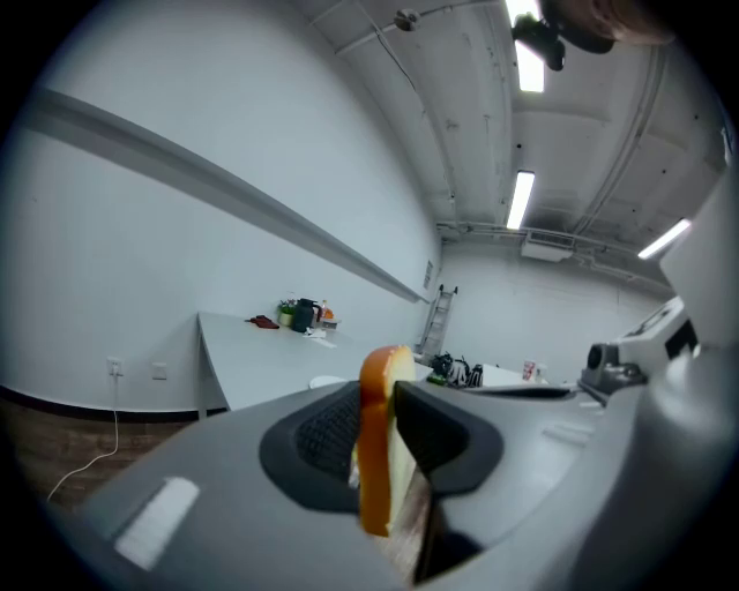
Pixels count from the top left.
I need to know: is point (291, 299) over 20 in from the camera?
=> yes
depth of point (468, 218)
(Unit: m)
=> 3.030 m
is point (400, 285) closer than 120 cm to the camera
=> no
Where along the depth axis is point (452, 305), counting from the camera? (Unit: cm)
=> 351.1 cm
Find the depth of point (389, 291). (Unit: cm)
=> 236.4 cm
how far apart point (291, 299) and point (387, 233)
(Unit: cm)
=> 124.0 cm
